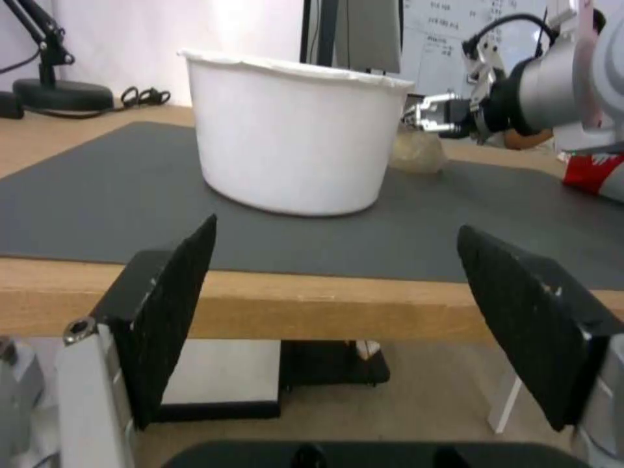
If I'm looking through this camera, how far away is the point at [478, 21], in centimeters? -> 283.9 cm
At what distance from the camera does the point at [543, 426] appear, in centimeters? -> 122.2 cm
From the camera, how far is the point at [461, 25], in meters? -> 2.846 m
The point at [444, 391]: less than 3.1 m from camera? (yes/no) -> yes
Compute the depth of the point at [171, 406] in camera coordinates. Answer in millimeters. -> 1030 mm
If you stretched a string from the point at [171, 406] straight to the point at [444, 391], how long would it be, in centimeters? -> 104.3 cm
